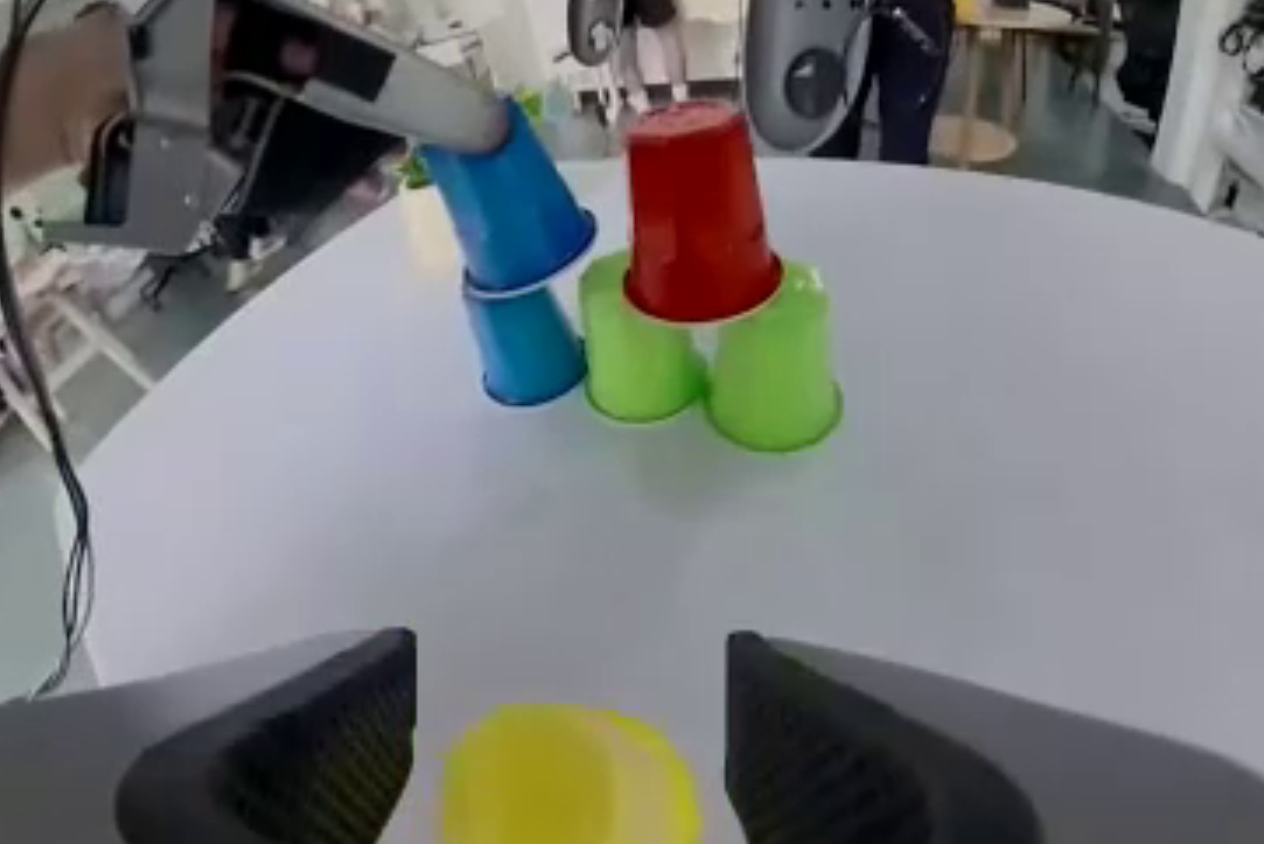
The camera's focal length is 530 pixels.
**The green cup at (779, 400) width, in centimetres? Reply in plain English.**
A gripper closing on the green cup at (779, 400) needs an opening of about 5.3 centimetres.

**Depth reading at the green cup at (779, 400), in centimetres? Reply in plain English.**
The distance between the lens and the green cup at (779, 400) is 24.6 centimetres.

**What is the depth value of the red cup at (709, 264), in centimetres? Reply in plain English.**
The camera's distance to the red cup at (709, 264) comes out to 19.6 centimetres.

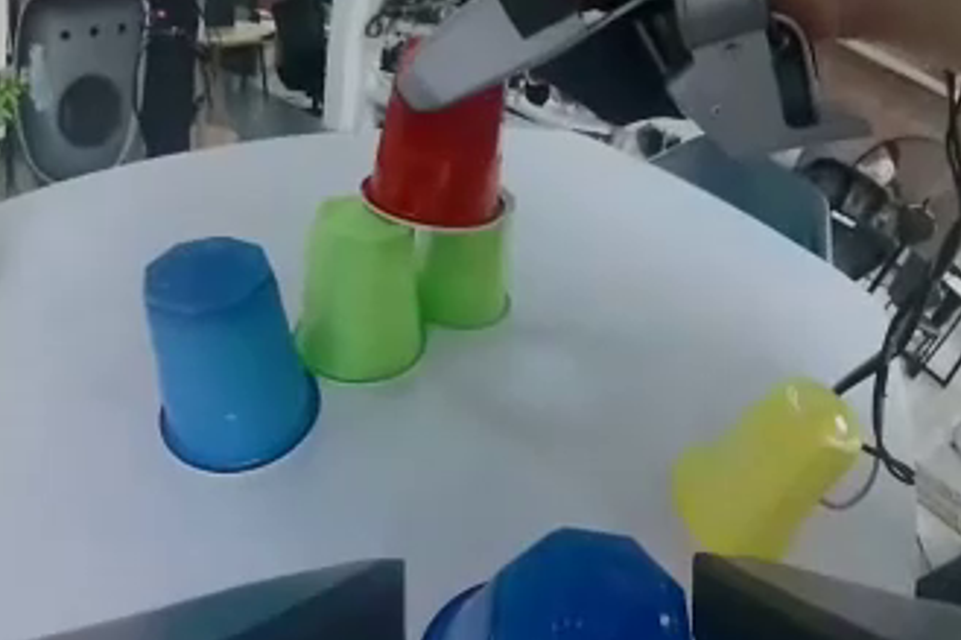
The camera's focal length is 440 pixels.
**Depth reading at the blue cup at (240, 398), in centimetres? Reply in plain English.**
The distance between the lens and the blue cup at (240, 398) is 14.3 centimetres.

**What is the depth value of the red cup at (442, 159), in centimetres? Reply in plain English.**
The camera's distance to the red cup at (442, 159) comes out to 17.1 centimetres.

